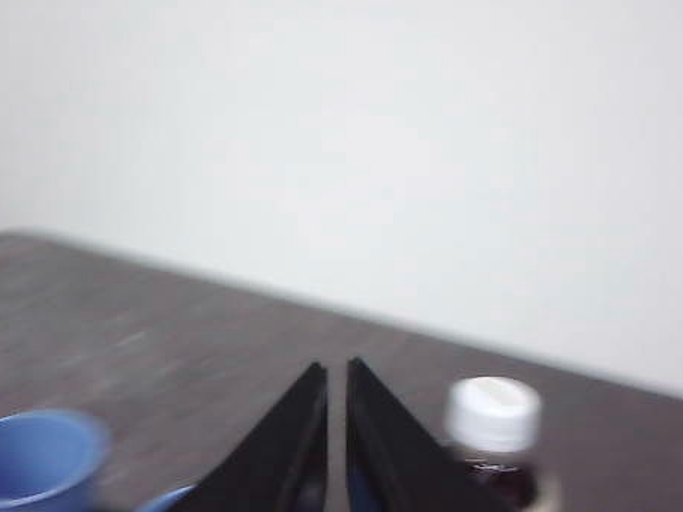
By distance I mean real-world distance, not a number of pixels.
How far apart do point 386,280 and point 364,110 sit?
0.670 feet

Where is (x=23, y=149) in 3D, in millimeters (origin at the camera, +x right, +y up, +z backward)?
(-473, 159, -998)

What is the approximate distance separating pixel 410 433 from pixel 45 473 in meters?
0.390

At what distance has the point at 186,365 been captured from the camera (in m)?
0.694

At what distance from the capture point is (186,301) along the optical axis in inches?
33.25

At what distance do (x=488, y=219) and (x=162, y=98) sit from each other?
1.467 ft

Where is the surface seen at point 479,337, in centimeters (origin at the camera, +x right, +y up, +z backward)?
(15.9, -9.3, -78.7)

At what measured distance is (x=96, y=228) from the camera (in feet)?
3.242

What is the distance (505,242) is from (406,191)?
12.4 centimetres

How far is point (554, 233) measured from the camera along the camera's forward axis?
71.4 centimetres

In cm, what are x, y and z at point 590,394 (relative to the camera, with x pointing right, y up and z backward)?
(25.0, -13.8, -69.3)

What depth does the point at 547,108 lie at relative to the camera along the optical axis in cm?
67.8

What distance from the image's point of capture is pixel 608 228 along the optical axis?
690 millimetres

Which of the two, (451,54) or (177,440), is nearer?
(177,440)

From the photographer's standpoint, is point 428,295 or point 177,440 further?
point 428,295

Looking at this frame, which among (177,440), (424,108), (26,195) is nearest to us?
(177,440)

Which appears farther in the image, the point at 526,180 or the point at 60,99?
the point at 60,99

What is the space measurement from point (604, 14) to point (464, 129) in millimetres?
172

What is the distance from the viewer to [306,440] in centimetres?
9.3

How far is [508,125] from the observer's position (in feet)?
2.295

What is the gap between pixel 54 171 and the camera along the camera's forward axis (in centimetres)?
98.8

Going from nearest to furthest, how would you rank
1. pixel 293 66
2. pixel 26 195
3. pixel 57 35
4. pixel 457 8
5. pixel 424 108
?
pixel 457 8, pixel 424 108, pixel 293 66, pixel 57 35, pixel 26 195
